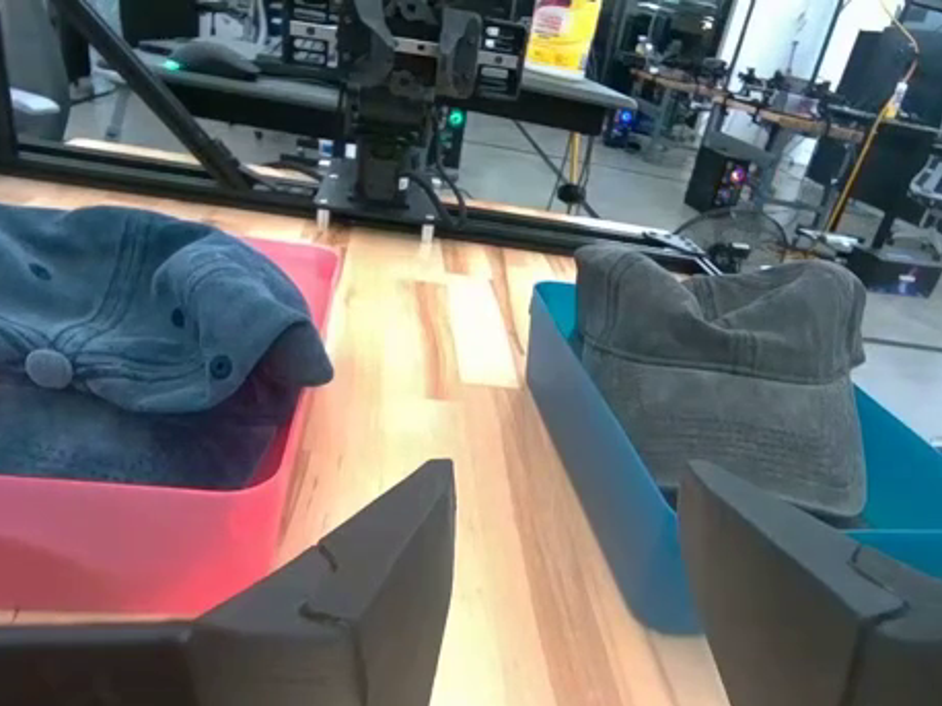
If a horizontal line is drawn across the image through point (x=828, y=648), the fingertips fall above it.
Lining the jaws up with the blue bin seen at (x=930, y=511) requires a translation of 20.3 centimetres to the right and 12.9 centimetres down.
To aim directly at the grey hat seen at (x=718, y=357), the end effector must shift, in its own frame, down.
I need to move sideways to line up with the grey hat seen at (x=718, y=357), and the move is 9.7 centimetres to the right.
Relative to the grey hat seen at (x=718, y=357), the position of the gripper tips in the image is lower.
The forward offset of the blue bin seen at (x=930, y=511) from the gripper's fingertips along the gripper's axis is 19.6 centimetres.
